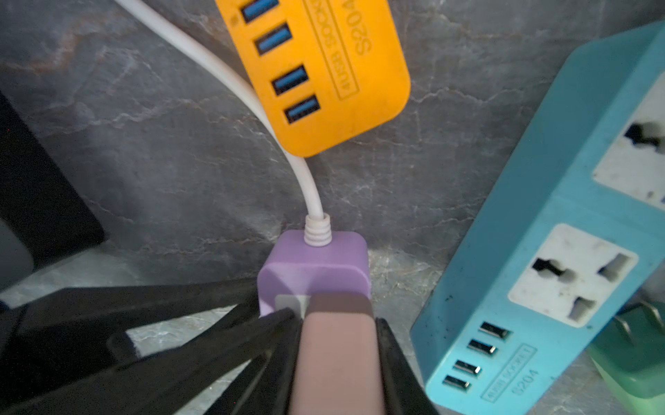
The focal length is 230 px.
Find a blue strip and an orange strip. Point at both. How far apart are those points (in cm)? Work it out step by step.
Blue strip: pixel (539, 269), depth ≈ 9.1 cm
Orange strip: pixel (316, 72), depth ≈ 7.7 cm
Gap across the image ≈ 10.7 cm
Depth gap = 9.1 - 7.7 = 1.4 cm
Straight-line distance = sqrt(gap across the image^2 + depth gap^2) = sqrt(10.7^2 + 1.4^2) = 10.8 cm
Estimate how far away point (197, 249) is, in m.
0.135
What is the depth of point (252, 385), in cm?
9.0
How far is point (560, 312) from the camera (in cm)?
9.3
